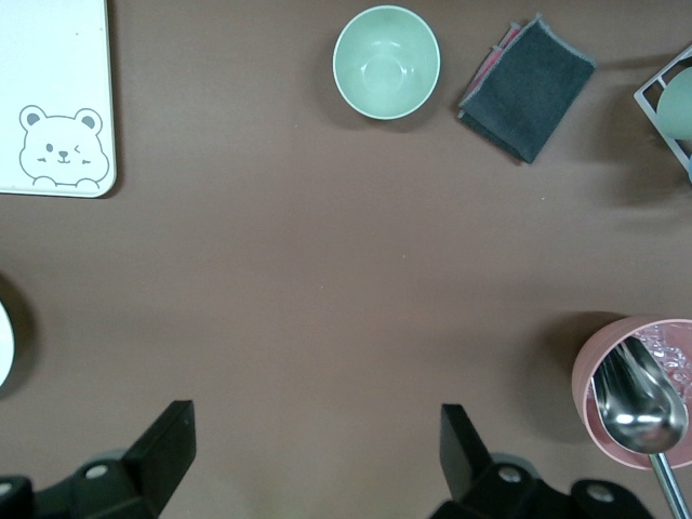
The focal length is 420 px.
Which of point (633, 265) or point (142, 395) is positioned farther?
point (142, 395)

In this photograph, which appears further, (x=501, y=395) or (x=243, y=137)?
(x=501, y=395)

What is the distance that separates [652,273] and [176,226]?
2.100 ft

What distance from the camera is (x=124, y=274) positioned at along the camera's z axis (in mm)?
565

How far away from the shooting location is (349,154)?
534 millimetres

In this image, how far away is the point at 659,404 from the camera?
51.0cm

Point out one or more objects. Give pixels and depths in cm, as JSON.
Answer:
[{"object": "pink bowl", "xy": [585, 374], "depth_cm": 51.3}]

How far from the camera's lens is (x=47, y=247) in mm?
559

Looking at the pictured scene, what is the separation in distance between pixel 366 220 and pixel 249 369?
265 millimetres

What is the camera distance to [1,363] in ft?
1.80

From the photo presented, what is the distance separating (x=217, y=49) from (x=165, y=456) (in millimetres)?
513

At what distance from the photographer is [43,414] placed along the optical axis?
23.81 inches

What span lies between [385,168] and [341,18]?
18.7 centimetres

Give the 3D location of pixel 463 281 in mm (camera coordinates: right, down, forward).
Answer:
(154, 28, 563)

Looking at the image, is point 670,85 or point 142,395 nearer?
point 670,85

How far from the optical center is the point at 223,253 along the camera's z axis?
0.56 meters

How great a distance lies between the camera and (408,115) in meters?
0.52

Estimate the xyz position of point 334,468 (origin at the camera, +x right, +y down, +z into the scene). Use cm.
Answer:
(-2.1, 30.7, 61.5)
